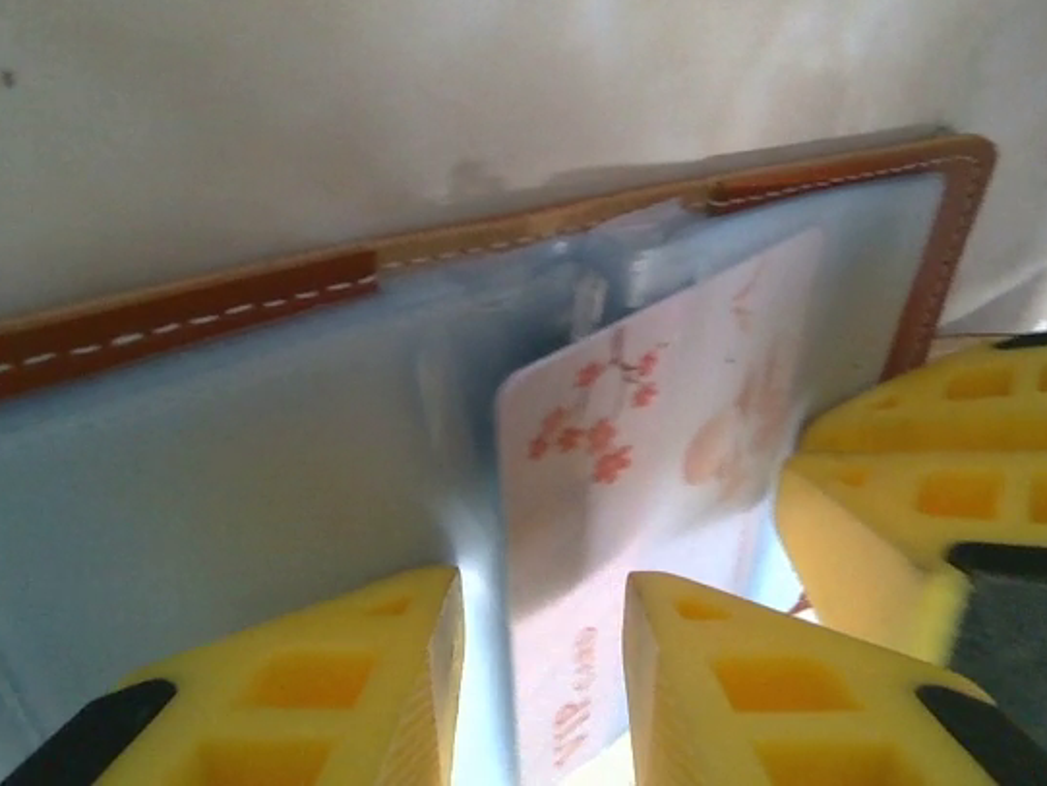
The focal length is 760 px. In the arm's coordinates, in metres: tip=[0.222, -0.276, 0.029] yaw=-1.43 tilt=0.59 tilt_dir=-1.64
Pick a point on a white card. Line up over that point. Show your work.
White card: pixel (649, 436)
Spot straight below the gripper: (531, 588)
Error right in the image ≈ 0.018 m
Error up in the image ≈ 0.016 m
Image right, in the arm's axes = (cos(yaw), sin(yaw)) = (cos(-1.43), sin(-1.43)) = (0.140, -0.990)
Image up, in the arm's axes = (-sin(yaw), cos(yaw)) = (0.990, 0.140)
Move = error right × image right + error up × image up = 0.018 × (0.140, -0.990) + 0.016 × (0.990, 0.140) = (0.018, -0.016) m
Target = tip + move = (0.222, -0.276) + (0.018, -0.016) = (0.240, -0.292) m
Distance to move = √(0.018² + (-0.016)²) = 0.024 m
Lined up to begin with (within 0.02 m)? 0.024 ≥ 0.02, so no
